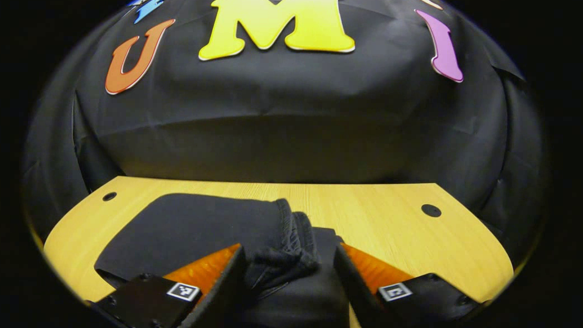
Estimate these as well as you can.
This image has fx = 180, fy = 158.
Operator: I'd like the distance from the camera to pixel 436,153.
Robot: 423 millimetres.
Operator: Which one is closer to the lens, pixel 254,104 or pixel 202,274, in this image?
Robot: Pixel 202,274.
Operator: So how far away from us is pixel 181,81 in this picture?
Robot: 365 millimetres.
